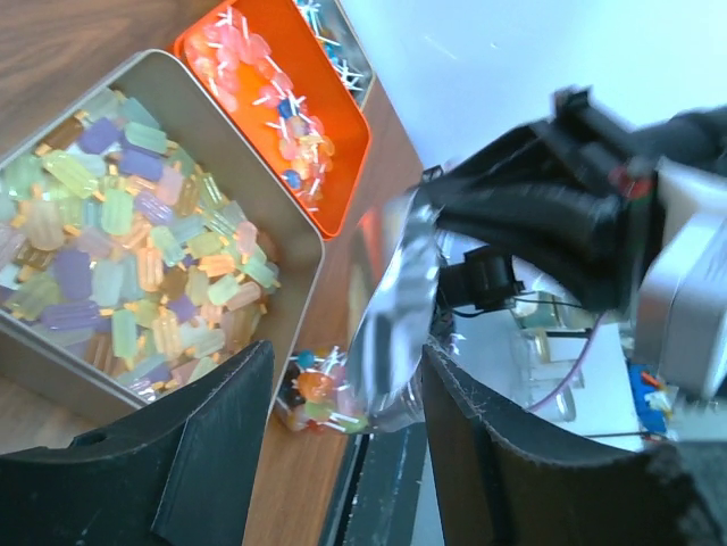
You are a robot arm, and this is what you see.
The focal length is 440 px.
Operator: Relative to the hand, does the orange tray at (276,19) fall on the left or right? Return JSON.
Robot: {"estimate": "left"}
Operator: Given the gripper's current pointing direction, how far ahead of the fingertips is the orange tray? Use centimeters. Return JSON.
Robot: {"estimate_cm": 37.9}
